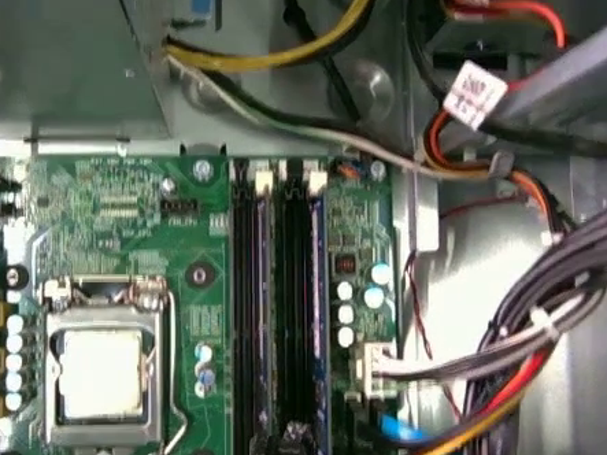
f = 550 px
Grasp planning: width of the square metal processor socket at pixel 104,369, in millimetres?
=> 32 millimetres
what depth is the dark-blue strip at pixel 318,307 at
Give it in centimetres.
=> 20.4 centimetres
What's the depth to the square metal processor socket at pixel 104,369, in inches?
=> 8.4 inches
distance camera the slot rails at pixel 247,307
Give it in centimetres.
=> 21.8 centimetres
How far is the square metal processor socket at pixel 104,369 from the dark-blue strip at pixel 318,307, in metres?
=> 0.087 metres
